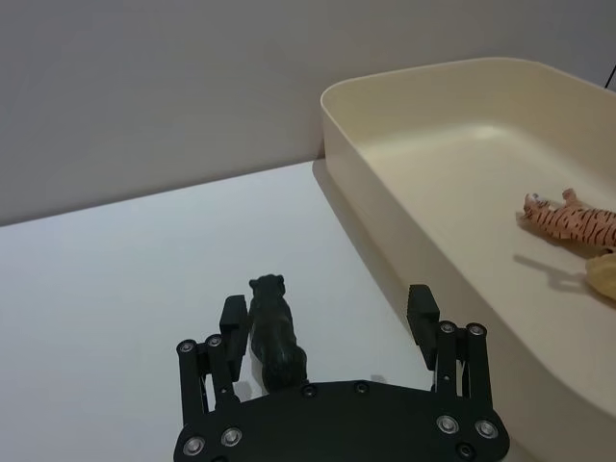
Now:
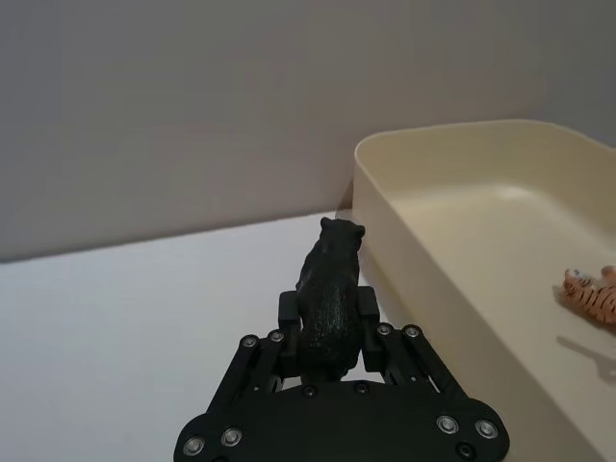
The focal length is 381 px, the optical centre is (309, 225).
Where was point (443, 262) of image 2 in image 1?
[411, 198]
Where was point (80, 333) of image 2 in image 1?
[78, 277]
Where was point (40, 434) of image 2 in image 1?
[47, 353]
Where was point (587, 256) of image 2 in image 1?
[555, 185]
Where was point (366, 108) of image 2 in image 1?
[328, 57]
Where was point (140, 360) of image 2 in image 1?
[129, 295]
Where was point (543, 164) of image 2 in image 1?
[514, 100]
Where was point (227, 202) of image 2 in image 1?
[206, 158]
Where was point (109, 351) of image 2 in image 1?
[103, 289]
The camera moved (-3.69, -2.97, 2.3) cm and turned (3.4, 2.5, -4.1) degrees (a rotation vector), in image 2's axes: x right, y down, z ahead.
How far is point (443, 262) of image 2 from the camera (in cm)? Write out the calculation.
Match in image 1: (411, 198)
Lens distortion: small
Without the rotation = (411, 198) rotated by (-3.4, -2.5, 4.1) degrees = (394, 227)
Parallax in x = 394 − 443 = -49 px
Pixels from centre = 394 − 309 = 85 px
Depth = (focal length × move right − pixels from centre × move ahead) / parallax = (381 × (-3.69) − 85 × 2.3) / (-49) = (-1405.89 − 195.5) / (-49) = -1601.39 / (-49) = 32.7 cm
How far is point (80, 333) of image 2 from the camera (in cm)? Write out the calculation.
Match in image 1: (78, 277)
Lens distortion: small
Without the rotation = (78, 277) rotated by (-3.4, -2.5, 4.1) degrees = (48, 284)
Parallax in y = 284 − 333 = -49 px
Pixels from centre = 284 − 225 = 59 px
Depth = (focal length × move down − pixels from centre × move ahead) / parallax = (381 × (-2.97) − 59 × 2.3) / (-49) = (-1131.57 − 135.7) / (-49) = -1267.27 / (-49) = 25.9 cm
